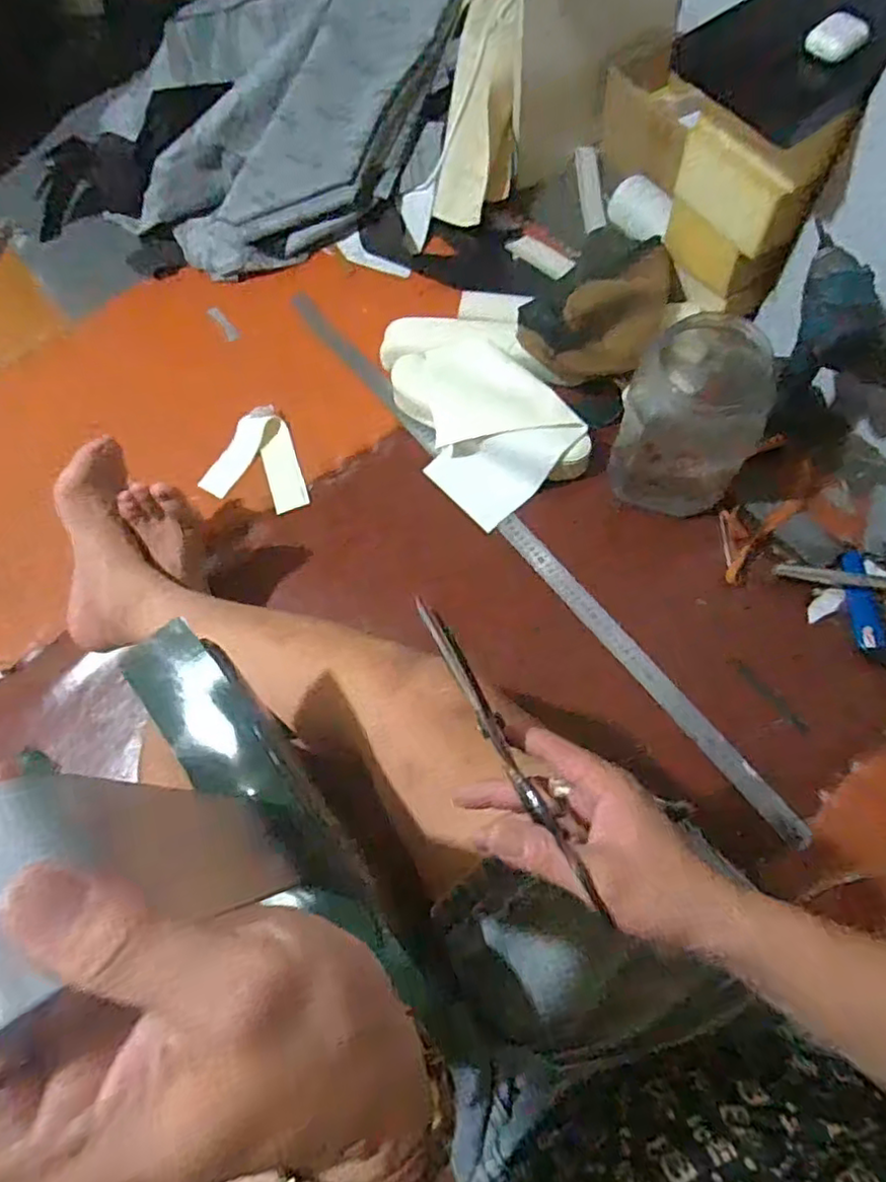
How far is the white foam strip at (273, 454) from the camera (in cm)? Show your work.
Endpoints: (197, 486), (306, 486)
Physical size ≈ 15.2 cm
Size in the image = 306 - 197 = 109 px
Focal length ≈ 650 px
Distance from the camera = focal length × physical size / size in the image = 650 × 15.2 / 109 = 90.6 cm
